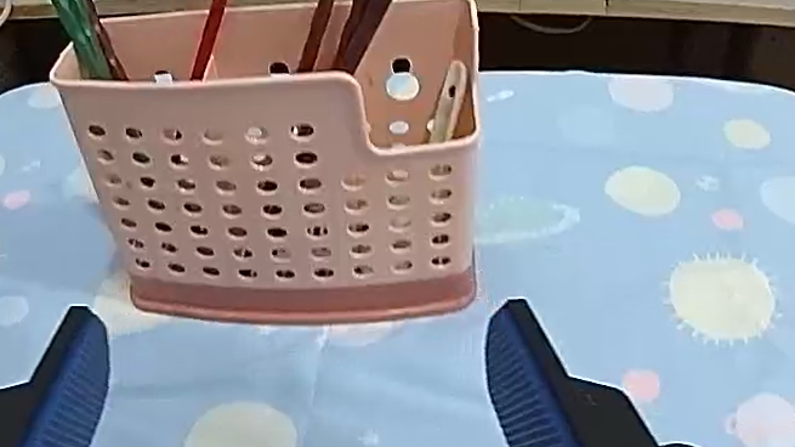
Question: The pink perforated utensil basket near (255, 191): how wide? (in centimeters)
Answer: 17.9 centimeters.

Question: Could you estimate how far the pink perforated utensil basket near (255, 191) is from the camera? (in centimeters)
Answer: 33.2 centimeters.

